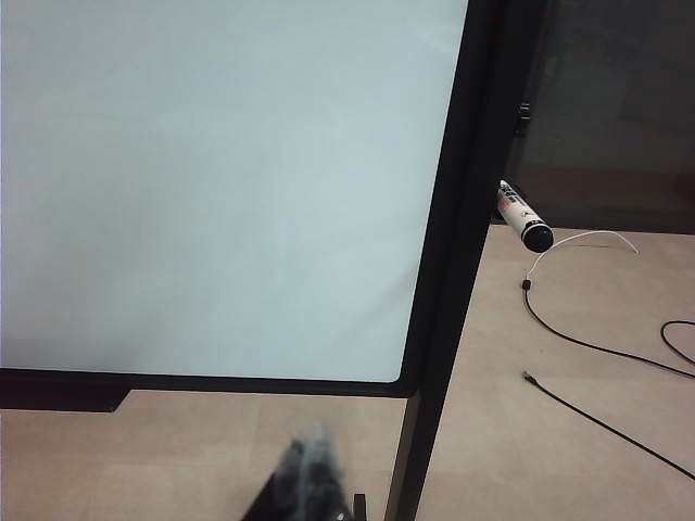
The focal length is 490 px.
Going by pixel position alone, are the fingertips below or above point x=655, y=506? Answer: above
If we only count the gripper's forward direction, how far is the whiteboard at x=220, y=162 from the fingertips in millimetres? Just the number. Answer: 218
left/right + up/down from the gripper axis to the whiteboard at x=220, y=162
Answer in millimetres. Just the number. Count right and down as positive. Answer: [-75, 23]
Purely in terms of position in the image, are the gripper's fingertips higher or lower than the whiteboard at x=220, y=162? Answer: lower
